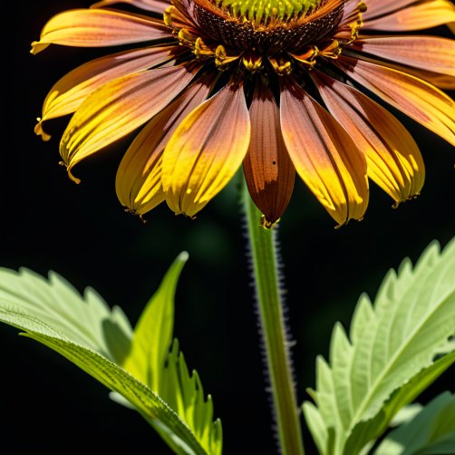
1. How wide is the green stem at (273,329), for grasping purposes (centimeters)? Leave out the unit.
0.4
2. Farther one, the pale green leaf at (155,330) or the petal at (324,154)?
pale green leaf
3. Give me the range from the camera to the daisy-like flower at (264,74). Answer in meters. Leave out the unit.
0.252
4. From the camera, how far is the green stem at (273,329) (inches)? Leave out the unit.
10.7
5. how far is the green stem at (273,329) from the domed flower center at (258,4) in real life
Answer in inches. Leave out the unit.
2.4
